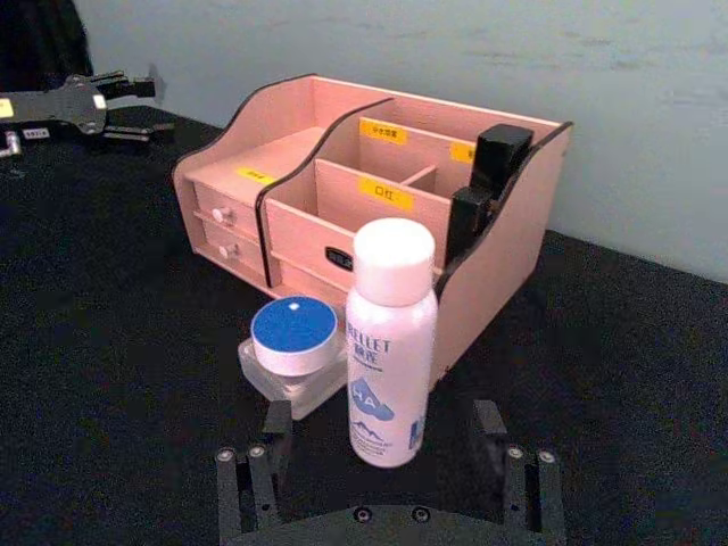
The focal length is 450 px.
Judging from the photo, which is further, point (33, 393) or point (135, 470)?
point (33, 393)

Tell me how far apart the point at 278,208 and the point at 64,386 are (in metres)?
0.194

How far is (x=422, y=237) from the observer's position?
0.625 ft

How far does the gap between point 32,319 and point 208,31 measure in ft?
1.682

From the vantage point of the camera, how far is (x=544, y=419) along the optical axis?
0.287 meters

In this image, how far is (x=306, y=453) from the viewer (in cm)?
27.1

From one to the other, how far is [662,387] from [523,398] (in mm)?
100

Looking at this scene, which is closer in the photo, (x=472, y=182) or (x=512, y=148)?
(x=512, y=148)

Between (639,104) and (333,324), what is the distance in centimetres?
33.5

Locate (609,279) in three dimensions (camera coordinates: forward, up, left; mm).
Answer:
(406, -5, -226)

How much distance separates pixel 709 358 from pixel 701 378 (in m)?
0.025

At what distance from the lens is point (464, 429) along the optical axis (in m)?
0.283

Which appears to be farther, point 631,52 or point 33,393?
point 631,52

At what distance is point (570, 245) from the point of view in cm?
45.3

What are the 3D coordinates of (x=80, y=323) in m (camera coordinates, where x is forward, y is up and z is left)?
(0.359, -0.041, 0.227)

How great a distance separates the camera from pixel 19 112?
376mm

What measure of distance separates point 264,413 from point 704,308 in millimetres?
365

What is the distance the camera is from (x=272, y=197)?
34.8 cm

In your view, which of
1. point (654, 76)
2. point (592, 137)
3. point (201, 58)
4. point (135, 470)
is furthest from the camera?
point (201, 58)

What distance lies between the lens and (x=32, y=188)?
556mm

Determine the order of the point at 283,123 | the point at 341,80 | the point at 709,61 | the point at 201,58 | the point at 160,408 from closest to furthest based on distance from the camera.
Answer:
the point at 160,408
the point at 709,61
the point at 283,123
the point at 341,80
the point at 201,58

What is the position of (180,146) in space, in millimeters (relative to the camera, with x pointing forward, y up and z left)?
(688, 196, 279)

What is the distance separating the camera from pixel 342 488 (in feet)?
0.830
